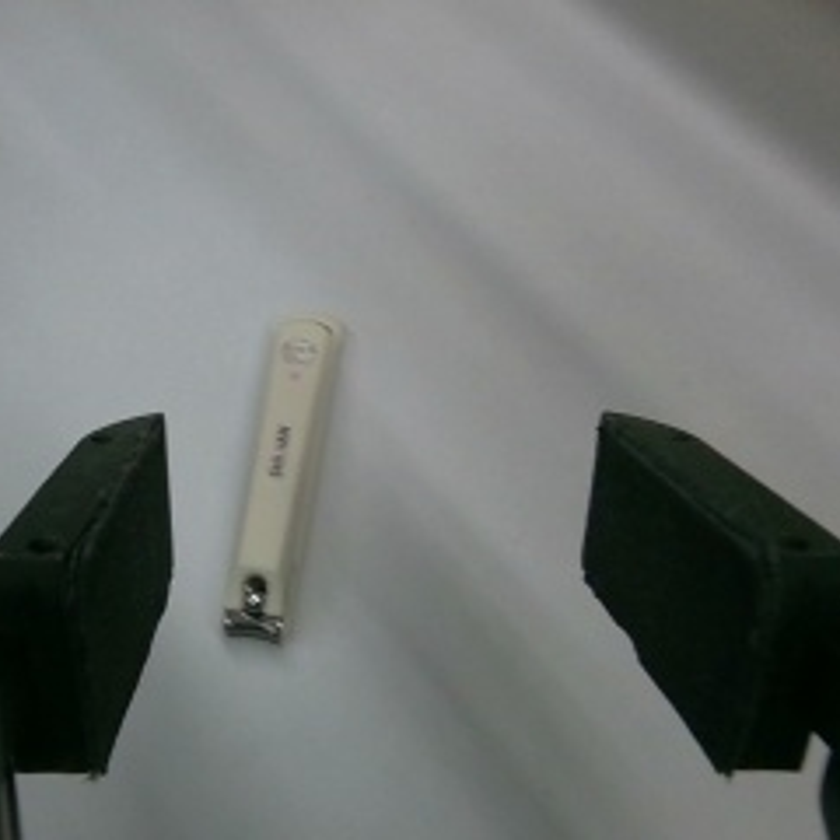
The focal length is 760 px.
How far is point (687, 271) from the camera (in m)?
0.180
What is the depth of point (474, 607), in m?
0.150
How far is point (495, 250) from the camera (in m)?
0.184
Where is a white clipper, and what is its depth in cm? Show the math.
Pixel: (309, 334)
Edge pixels: (252, 636), (313, 316)
Apparent size = sqrt((313 - 252)**2 + (636 - 316)**2) = 326 px
Real size ~ 7.0 cm
Depth = focal length * real size / apparent size = 760 * 7.0 / 326 = 16.3 cm
